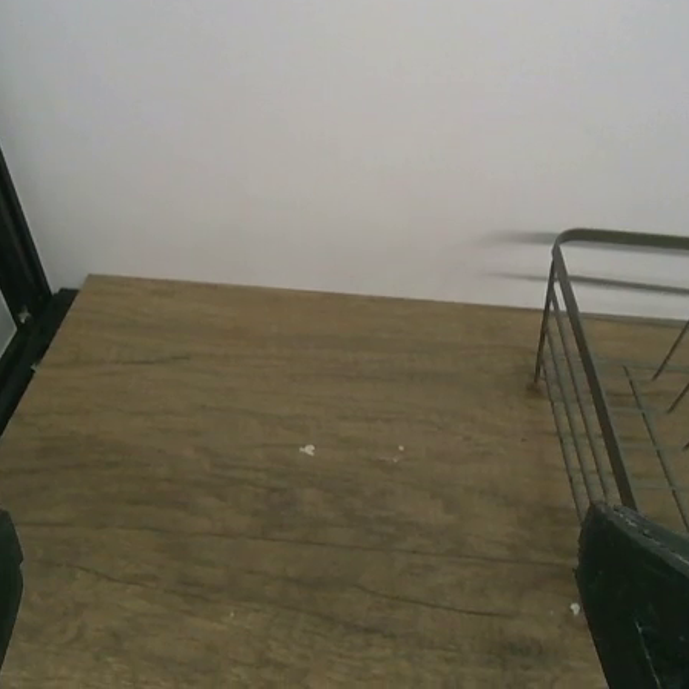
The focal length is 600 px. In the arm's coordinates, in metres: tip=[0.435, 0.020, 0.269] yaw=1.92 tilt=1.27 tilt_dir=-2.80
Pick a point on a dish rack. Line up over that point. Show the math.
Dish rack: at (665, 405)
Where the gripper would land: below the picture
Gap right in the picture ≈ 0.277 m
Gap up in the picture ≈ 0.238 m
Picture right, in the arm's axes = (cos(yaw), sin(yaw)) = (cos(1.92), sin(1.92)) = (-0.342, 0.940)
Picture up, in the arm's axes = (-sin(yaw), cos(yaw)) = (-0.940, -0.342)
Move = gap right × picture right + gap up × picture up = 0.277 × (-0.342, 0.940) + 0.238 × (-0.940, -0.342) = (-0.318, 0.179) m
New position = tip + move = (0.435, 0.020) + (-0.318, 0.179) = (0.117, 0.199) m
Length of the move = √((-0.318)² + 0.179²) = 0.365 m
Lined up already (within 0.02 m)? 0.365 ≥ 0.02, so no
